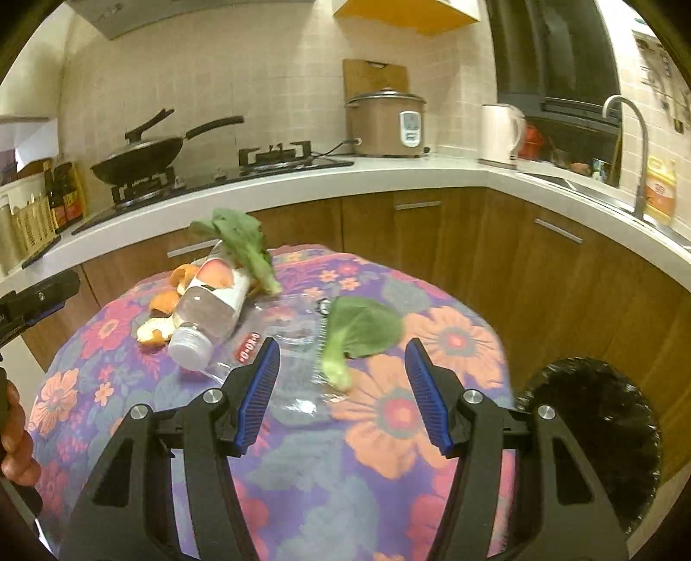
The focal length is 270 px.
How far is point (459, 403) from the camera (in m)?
0.071
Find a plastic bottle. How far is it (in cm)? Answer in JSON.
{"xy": [212, 309], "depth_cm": 21.7}
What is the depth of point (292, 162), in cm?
68.0
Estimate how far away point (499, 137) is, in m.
0.724
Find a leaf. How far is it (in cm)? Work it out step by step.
Location: (360, 330)
Opposite edges: (328, 310), (370, 355)
Apparent span = sqrt((370 - 328)^2 + (355 - 310)^2) = 62 px
Actual span: about 5.8 cm
Depth = focal length * actual span / apparent span = 270 * 5.8 / 62 = 25.3 cm
